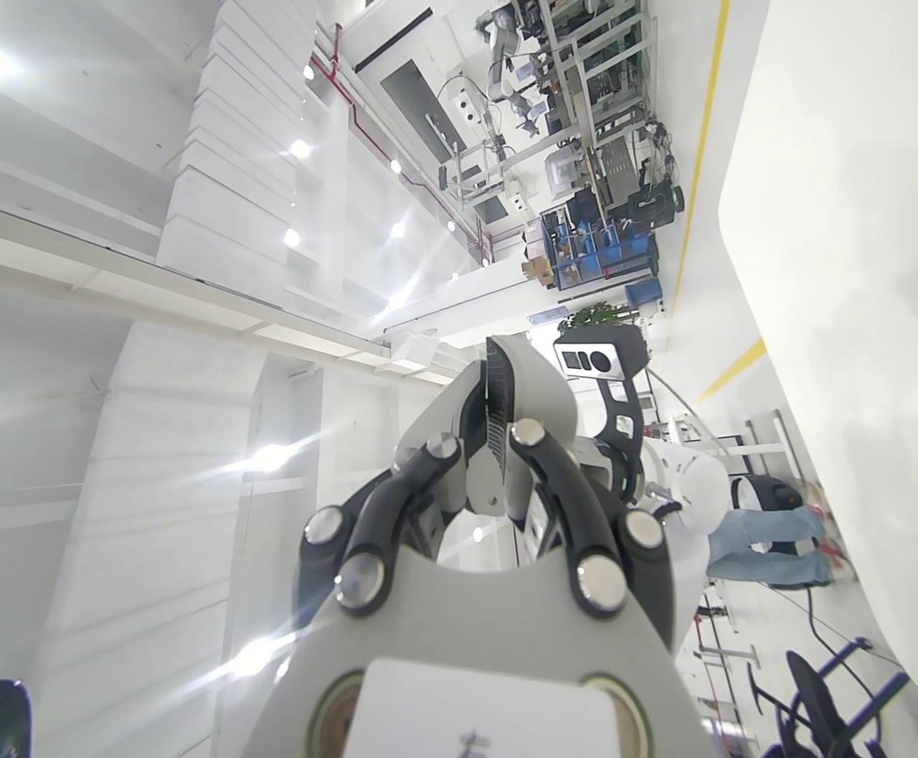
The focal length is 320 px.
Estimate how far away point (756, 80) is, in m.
0.336
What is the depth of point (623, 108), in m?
3.380
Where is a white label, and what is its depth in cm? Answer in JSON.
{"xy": [412, 709], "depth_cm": 4.5}
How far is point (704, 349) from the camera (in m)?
3.667
